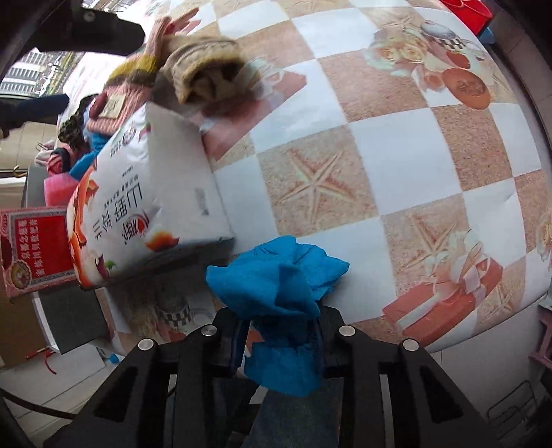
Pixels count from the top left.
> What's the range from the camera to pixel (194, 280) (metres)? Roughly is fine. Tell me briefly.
Pixel (194, 280) has a depth from the camera of 0.17 metres.
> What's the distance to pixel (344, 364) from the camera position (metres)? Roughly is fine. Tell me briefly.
Measured from the camera, pixel (344, 364) is 0.07 metres away.
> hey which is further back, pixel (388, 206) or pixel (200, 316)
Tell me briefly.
Seen from the camera, of pixel (388, 206) and pixel (200, 316) the further one is pixel (200, 316).
